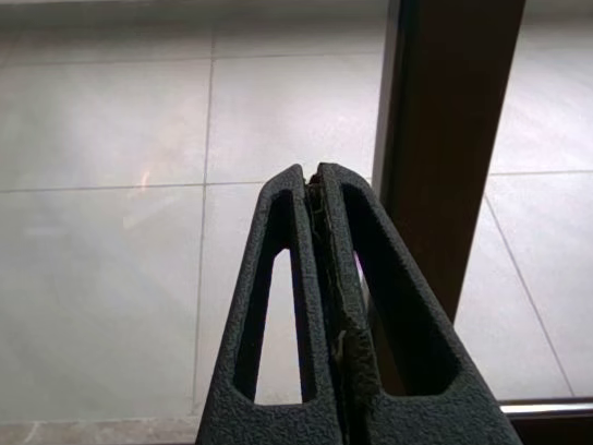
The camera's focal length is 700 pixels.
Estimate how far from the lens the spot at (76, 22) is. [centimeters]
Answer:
187.9cm
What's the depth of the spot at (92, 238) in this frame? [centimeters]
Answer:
136.6cm
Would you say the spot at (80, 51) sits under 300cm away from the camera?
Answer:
Yes
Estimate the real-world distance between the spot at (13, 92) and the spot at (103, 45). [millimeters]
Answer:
267mm
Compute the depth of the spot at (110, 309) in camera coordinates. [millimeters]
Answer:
1249mm
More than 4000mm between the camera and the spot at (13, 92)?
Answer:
No
